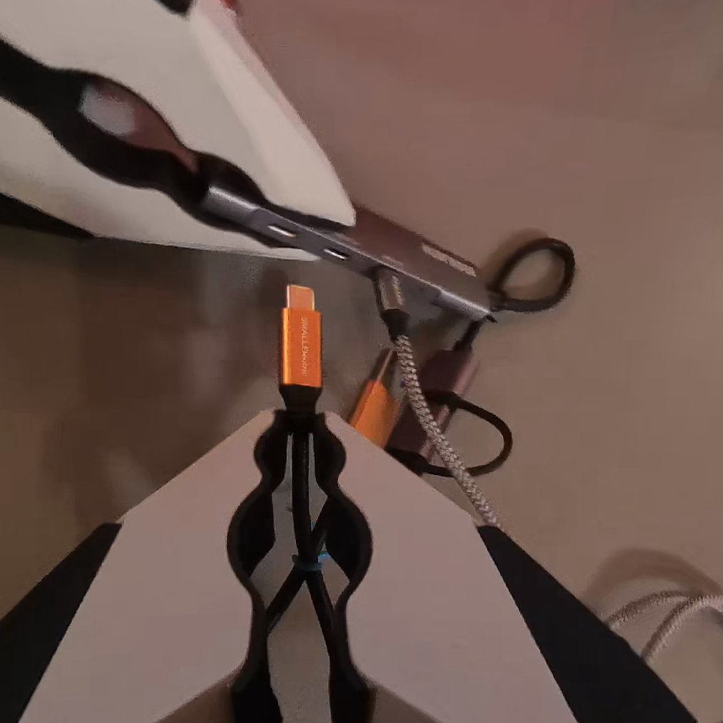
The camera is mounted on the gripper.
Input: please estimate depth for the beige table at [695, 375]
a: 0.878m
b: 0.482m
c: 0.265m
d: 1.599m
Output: c
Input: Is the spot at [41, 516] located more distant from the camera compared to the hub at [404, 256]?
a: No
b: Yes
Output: a
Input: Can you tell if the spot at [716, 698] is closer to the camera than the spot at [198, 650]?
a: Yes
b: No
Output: b
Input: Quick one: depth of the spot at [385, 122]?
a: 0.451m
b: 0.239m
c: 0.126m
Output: b
